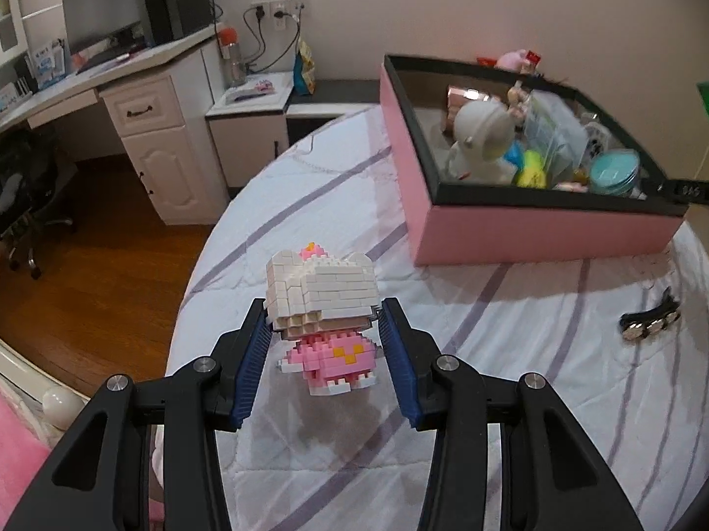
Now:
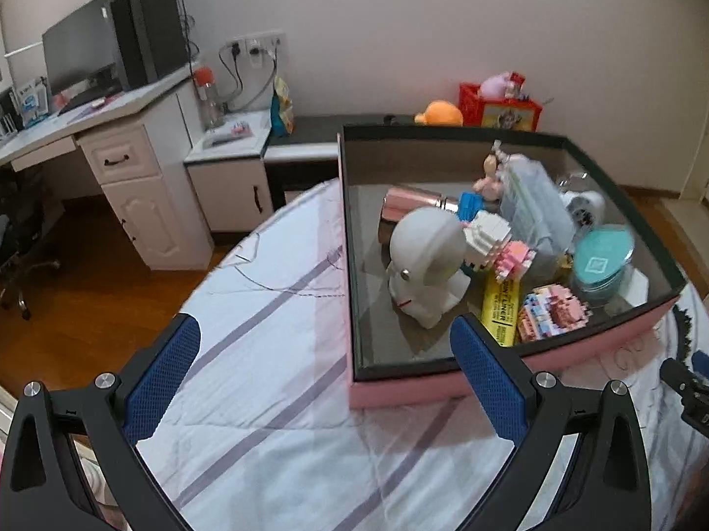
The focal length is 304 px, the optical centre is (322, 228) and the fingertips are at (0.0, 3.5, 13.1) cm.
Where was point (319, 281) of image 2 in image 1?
[374, 168]
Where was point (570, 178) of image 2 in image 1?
[581, 117]
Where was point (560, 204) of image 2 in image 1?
[575, 123]
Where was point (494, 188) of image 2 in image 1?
[517, 115]
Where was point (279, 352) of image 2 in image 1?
[344, 217]
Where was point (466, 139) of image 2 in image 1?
[492, 79]
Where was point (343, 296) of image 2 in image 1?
[398, 178]
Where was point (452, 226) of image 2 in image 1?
[501, 112]
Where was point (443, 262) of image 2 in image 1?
[497, 136]
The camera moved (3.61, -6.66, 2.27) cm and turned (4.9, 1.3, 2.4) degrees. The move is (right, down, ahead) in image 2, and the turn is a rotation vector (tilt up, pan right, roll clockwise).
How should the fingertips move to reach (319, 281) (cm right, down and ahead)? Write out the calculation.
Same point in image 1: (374, 168)
Lens distortion: small
With the camera's turn undone = (374, 168) rotated by (-4.9, -1.3, -2.4) degrees = (364, 193)
Shift in y = 193 - 281 = -88 px
Pixels from centre = 193 - 228 = -35 px
Depth = (focal length × move down - pixels from centre × move ahead) / shift = (304 × (-6.66) - (-35) × 2.27) / (-88) = (-2024.64 - (-79.45)) / (-88) = -1945.19 / (-88) = 22.1 cm
Right of the camera = (x - centre x) × depth / focal length = (319 - 322) × 22.1 / 304 = -0.2 cm
Down from the camera = (y - centre y) × depth / focal length = (281 - 228) × 22.1 / 304 = 3.9 cm
Offset = (right, down, depth) - fingertips = (-0.2, 3.9, 22.1) - (0.0, 3.5, 13.1) = (-0.2, 0.4, 9.0) cm
Between the fingers? no
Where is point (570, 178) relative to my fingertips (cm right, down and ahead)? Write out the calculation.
Same point in image 1: (581, 117)
Lens distortion: too large to triangulate
Depth by eye ≈ 21.8 cm
Right of the camera ≈ 24.0 cm
Down from the camera ≈ -4.8 cm
Offset = (right, down, depth) - fingertips = (24.0, -4.8, 21.8) - (0.0, 3.5, 13.1) = (24.0, -8.3, 8.7) cm
Between the fingers? no
